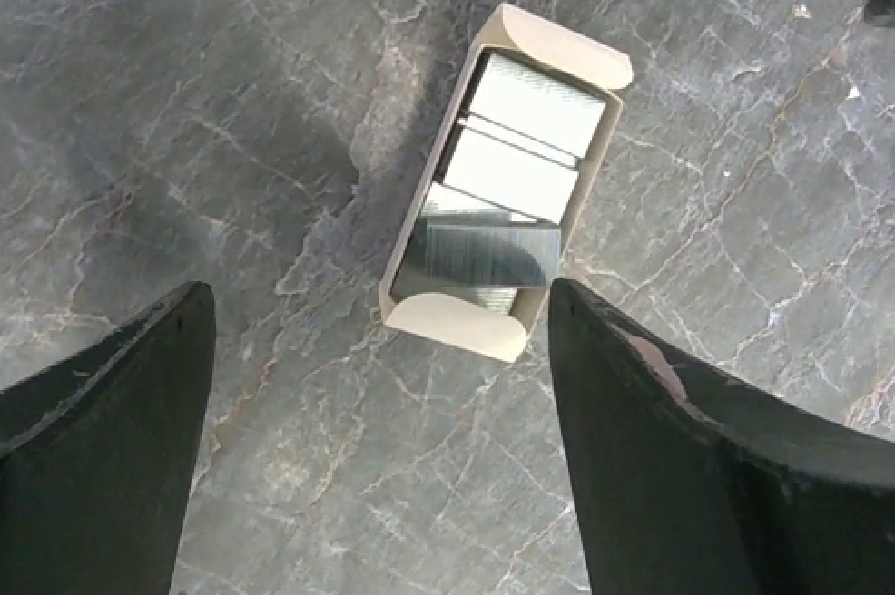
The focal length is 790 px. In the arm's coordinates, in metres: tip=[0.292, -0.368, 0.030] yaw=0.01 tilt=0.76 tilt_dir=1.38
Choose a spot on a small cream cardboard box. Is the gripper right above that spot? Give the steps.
Small cream cardboard box: at (518, 33)
Where the gripper would land: (363, 274)
Offset right in the picture ≈ 0.027 m
Offset up in the picture ≈ 0.050 m
Picture right, in the arm's axes = (cos(yaw), sin(yaw)) = (cos(0.01), sin(0.01)) = (1.000, 0.010)
Picture up, in the arm's axes = (-sin(yaw), cos(yaw)) = (-0.010, 1.000)
Move = offset right × picture right + offset up × picture up = 0.027 × (1.000, 0.010) + 0.050 × (-0.010, 1.000) = (0.026, 0.050) m
New position = tip + move = (0.292, -0.368) + (0.026, 0.050) = (0.318, -0.318) m
Length of the move = √(0.026² + 0.050²) = 0.056 m
Lined up (within 0.02 m)? 0.056 ≥ 0.02, so no
